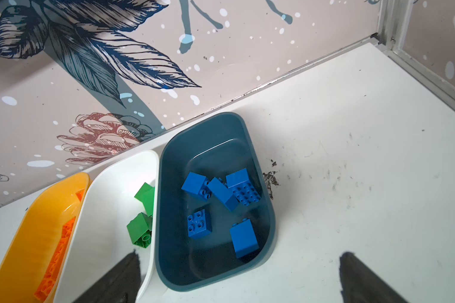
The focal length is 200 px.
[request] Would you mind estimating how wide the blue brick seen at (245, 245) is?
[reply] 3.0 cm.
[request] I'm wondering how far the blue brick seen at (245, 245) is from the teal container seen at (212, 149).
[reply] 19.7 cm.
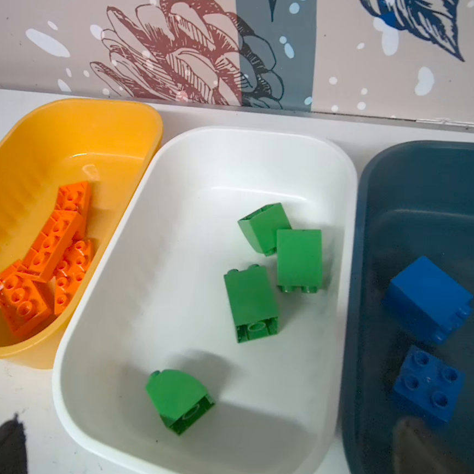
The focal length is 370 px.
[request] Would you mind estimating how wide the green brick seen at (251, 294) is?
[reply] 3.1 cm.
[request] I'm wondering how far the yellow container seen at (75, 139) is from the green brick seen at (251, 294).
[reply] 27.0 cm.
